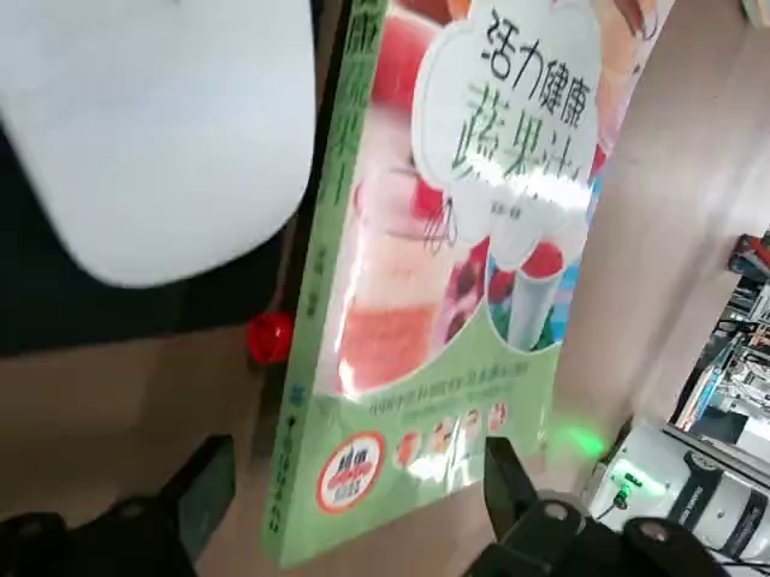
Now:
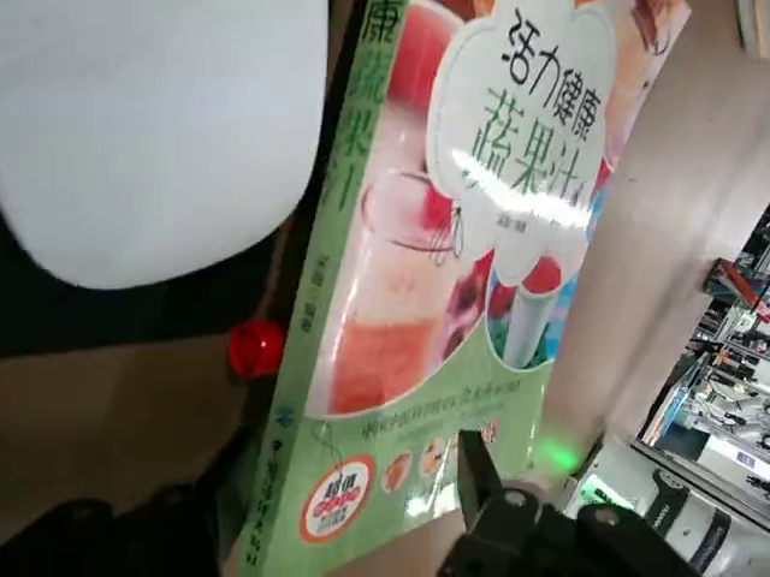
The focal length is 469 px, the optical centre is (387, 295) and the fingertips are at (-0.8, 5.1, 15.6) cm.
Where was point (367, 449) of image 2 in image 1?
[376, 426]
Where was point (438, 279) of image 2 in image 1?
[434, 266]
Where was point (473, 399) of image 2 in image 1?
[479, 381]
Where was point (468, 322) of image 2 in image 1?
[469, 306]
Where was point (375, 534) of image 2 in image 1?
[391, 507]
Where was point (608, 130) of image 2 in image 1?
[600, 116]
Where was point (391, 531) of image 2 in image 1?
[406, 505]
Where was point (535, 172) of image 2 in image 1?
[526, 161]
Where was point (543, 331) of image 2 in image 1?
[547, 314]
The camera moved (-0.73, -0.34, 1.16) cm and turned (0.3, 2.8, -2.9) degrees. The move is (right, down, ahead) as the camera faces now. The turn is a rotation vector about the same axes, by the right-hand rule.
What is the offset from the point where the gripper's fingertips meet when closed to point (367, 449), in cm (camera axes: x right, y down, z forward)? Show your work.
Match in image 1: (376, 426)
Lens distortion: small
With the camera's turn undone = (376, 426) rotated by (-0.3, -2.8, 2.9) degrees = (346, 428)
Disparity in x = 346 - 367 = -21 px
Pixels from centre = 346 - 387 = -41 px
Depth = (focal length * move right - pixels from centre * move ahead) / disparity = (469 * (-0.73) - (-41) * 1.16) / (-21) = (-342.37 - (-47.56)) / (-21) = -294.81 / (-21) = 14.0 cm
Right of the camera = (x - centre x) * depth / focal length = (367 - 387) * 14.0 / 469 = -0.6 cm
Down from the camera = (y - centre y) * depth / focal length = (449 - 295) * 14.0 / 469 = 4.6 cm
From the fingertips = (right, down, depth) - fingertips = (-0.6, 4.6, 14.0) - (-0.8, 5.1, 15.6) = (0.2, -0.5, -1.6) cm
Between the fingers? yes
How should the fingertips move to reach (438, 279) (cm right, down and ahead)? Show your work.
Match in image 1: (434, 266)
Lens distortion: small
With the camera's turn undone = (434, 266) rotated by (-0.3, -2.8, 2.9) degrees = (412, 270)
Disparity in x = 412 - 438 = -26 px
Pixels from centre = 412 - 387 = 25 px
Depth = (focal length * move right - pixels from centre * move ahead) / disparity = (469 * (-0.73) - 25 * 1.16) / (-26) = (-342.37 - 29) / (-26) = -371.37 / (-26) = 14.3 cm
Right of the camera = (x - centre x) * depth / focal length = (438 - 387) * 14.3 / 469 = 1.6 cm
Down from the camera = (y - centre y) * depth / focal length = (279 - 295) * 14.3 / 469 = -0.5 cm
From the fingertips = (right, down, depth) - fingertips = (1.6, -0.5, 14.3) - (-0.8, 5.1, 15.6) = (2.4, -5.6, -1.3) cm
Between the fingers? no
